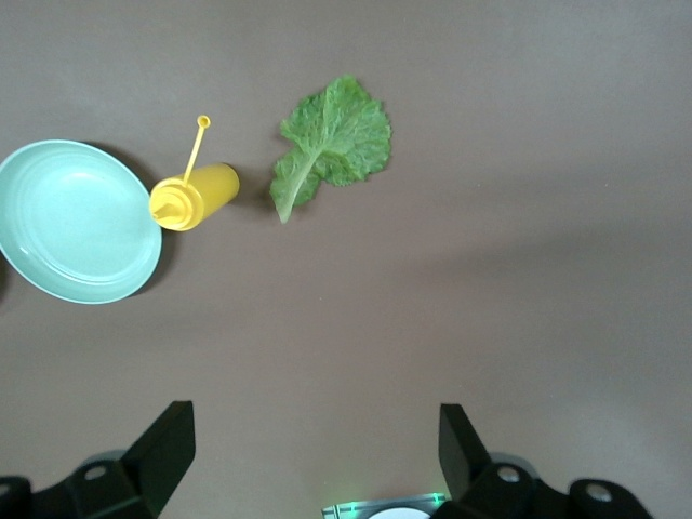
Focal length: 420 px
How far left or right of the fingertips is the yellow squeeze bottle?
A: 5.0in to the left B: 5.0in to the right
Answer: A
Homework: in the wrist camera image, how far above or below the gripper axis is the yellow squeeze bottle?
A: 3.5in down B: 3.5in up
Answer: B
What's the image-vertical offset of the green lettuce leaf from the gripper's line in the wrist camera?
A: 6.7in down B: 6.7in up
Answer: B
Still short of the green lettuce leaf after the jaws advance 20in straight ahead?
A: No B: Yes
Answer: A
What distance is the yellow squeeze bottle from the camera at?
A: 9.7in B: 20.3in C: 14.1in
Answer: C
